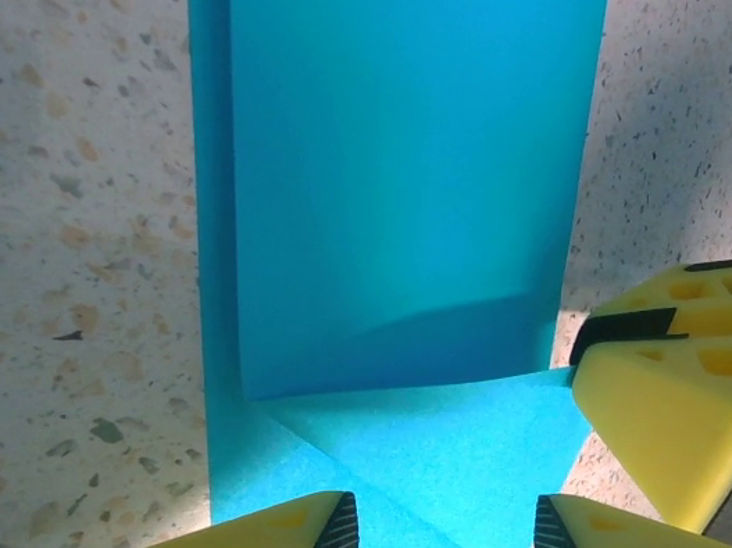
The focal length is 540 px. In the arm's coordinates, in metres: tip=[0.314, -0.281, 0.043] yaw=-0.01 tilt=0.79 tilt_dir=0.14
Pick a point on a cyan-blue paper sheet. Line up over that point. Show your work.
Cyan-blue paper sheet: at (388, 182)
Spot straight below the gripper: (348, 448)
Offset right in the image ≈ 0.014 m
Offset up in the image ≈ 0.052 m
Image right, in the arm's axes = (cos(yaw), sin(yaw)) = (cos(-0.01), sin(-0.01)) = (1.000, -0.010)
Image up, in the arm's axes = (-sin(yaw), cos(yaw)) = (0.010, 1.000)
Move = offset right · image right + offset up · image up = 0.014 · (1.000, -0.010) + 0.052 · (0.010, 1.000) = (0.015, 0.052) m
New position = tip + move = (0.314, -0.281) + (0.015, 0.052) = (0.329, -0.229) m
Length of the move = √(0.015² + 0.052²) = 0.054 m
Already lined up (within 0.02 m)? 0.054 ≥ 0.02, so no
